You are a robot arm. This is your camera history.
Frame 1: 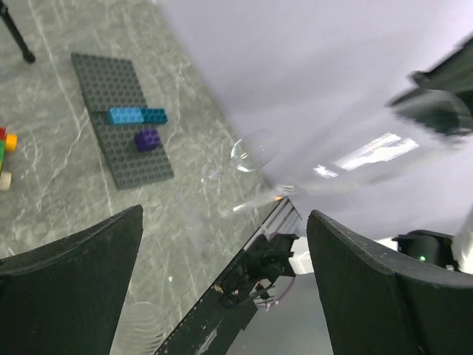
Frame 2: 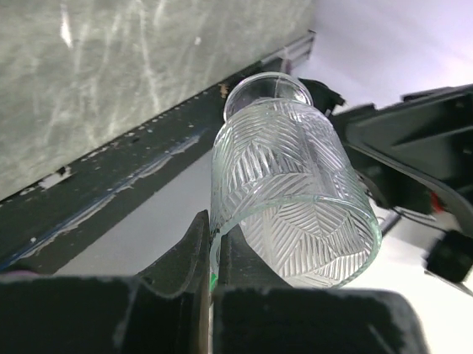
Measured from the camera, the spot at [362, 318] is 1.3 inches away.
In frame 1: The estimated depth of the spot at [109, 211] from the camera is 20.6 inches.
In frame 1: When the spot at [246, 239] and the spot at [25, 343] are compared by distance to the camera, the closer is the spot at [25, 343].
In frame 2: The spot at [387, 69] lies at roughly 28.9 inches from the camera.
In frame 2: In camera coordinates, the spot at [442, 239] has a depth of 11.2 inches.
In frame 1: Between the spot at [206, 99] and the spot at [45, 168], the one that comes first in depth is the spot at [45, 168].
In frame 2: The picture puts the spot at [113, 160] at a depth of 14.1 inches.
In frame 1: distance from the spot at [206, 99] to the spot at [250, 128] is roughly 6.0 inches
